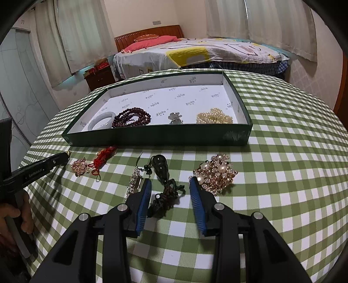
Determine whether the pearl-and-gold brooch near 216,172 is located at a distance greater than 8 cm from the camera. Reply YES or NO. YES
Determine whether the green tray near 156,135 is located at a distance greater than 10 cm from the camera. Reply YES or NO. YES
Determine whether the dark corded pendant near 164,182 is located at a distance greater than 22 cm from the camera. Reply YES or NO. NO
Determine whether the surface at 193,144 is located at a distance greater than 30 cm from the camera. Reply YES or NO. NO
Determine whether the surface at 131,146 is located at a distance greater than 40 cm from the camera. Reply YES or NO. NO
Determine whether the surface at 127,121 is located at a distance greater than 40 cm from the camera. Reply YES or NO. NO
